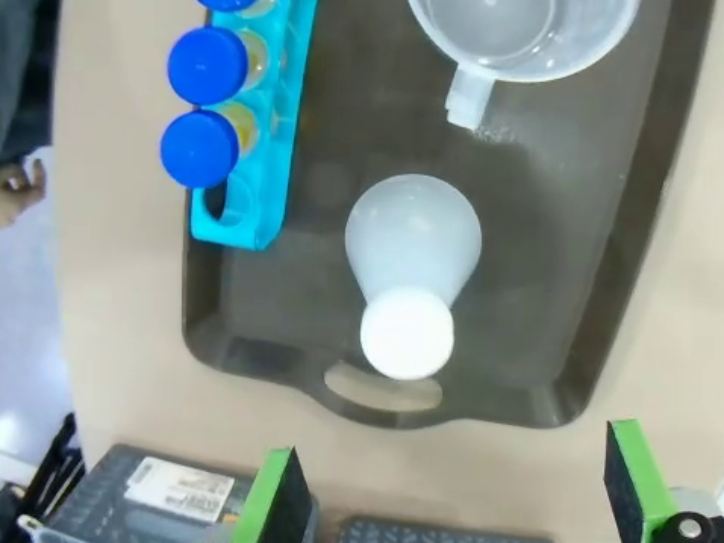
Is point (31, 356) nearer to the camera than the tray at (642, 227), or the other way round?
tray at (642, 227)

Compared with point (653, 204), is point (214, 129) closer to the camera?
Yep.

which one closer to camera, point (62, 62) or point (203, 419)?
point (62, 62)

Measure how far point (700, 332) and the tray at (642, 227) are from each other. In centimetres, please. Just the number.
11.8

camera to point (426, 144) distance pls
In centimetres, please. Just the number.
32.7

Can you estimate how far point (426, 144) is from point (203, 419) in centimetres? Just the number.
28.1

How far is point (214, 129) from point (31, 356) in centimetres? Just the number.
170.8

